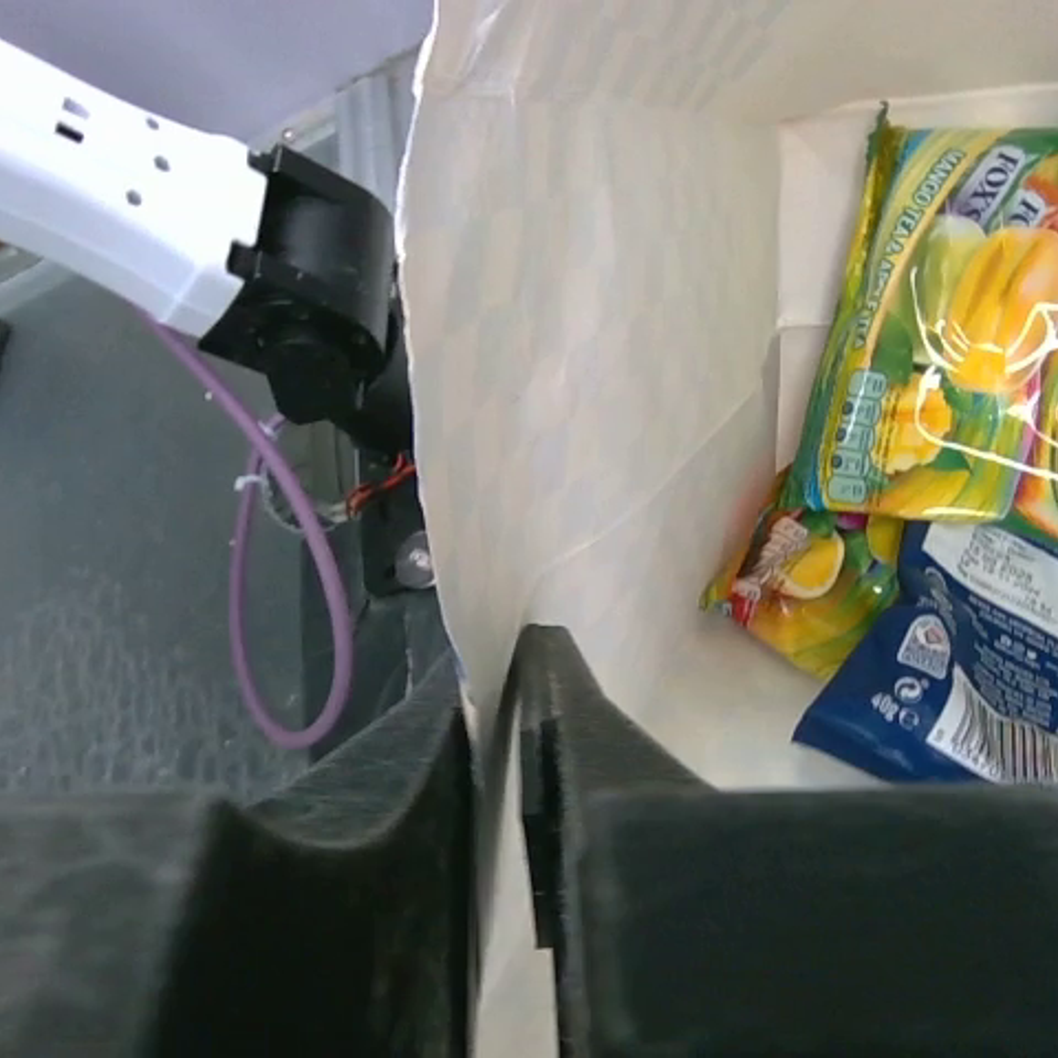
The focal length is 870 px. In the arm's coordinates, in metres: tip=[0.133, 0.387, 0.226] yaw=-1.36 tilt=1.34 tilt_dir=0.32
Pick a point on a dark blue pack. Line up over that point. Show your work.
Dark blue pack: at (1032, 695)
Spot straight below the gripper: (754, 796)
Gap right in the picture ≈ 0.092 m
Gap up in the picture ≈ 0.012 m
Picture right, in the arm's axes = (cos(yaw), sin(yaw)) = (cos(-1.36), sin(-1.36)) = (0.209, -0.978)
Picture up, in the arm's axes = (-sin(yaw), cos(yaw)) = (0.978, 0.209)
Move = gap right × picture right + gap up × picture up = 0.092 × (0.209, -0.978) + 0.012 × (0.978, 0.209) = (0.031, -0.087) m
Target = tip + move = (0.133, 0.387) + (0.031, -0.087) = (0.164, 0.300) m
Length of the move = √(0.031² + (-0.087)²) = 0.092 m
Lined up already (within 0.02 m)? 0.092 ≥ 0.02, so no
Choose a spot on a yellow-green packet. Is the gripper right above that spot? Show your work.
Yellow-green packet: at (1010, 331)
Spot straight below the gripper: (754, 796)
Gap right in the picture ≈ 0.107 m
Gap up in the picture ≈ 0.111 m
Picture right, in the arm's axes = (cos(yaw), sin(yaw)) = (cos(-1.36), sin(-1.36)) = (0.209, -0.978)
Picture up, in the arm's axes = (-sin(yaw), cos(yaw)) = (0.978, 0.209)
Move = gap right × picture right + gap up × picture up = 0.107 × (0.209, -0.978) + 0.111 × (0.978, 0.209) = (0.131, -0.081) m
Target = tip + move = (0.133, 0.387) + (0.131, -0.081) = (0.264, 0.306) m
Length of the move = √(0.131² + (-0.081)²) = 0.154 m
Lined up (within 0.02 m)? 0.154 ≥ 0.02, so no
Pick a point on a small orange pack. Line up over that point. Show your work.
Small orange pack: at (785, 578)
Spot straight below the gripper: (754, 796)
Gap right in the picture ≈ 0.030 m
Gap up in the picture ≈ 0.055 m
Picture right, in the arm's axes = (cos(yaw), sin(yaw)) = (cos(-1.36), sin(-1.36)) = (0.209, -0.978)
Picture up, in the arm's axes = (-sin(yaw), cos(yaw)) = (0.978, 0.209)
Move = gap right × picture right + gap up × picture up = 0.030 × (0.209, -0.978) + 0.055 × (0.978, 0.209) = (0.060, -0.018) m
Target = tip + move = (0.133, 0.387) + (0.060, -0.018) = (0.193, 0.369) m
Length of the move = √(0.060² + (-0.018)²) = 0.063 m
Lined up already (within 0.02 m)? 0.063 ≥ 0.02, so no
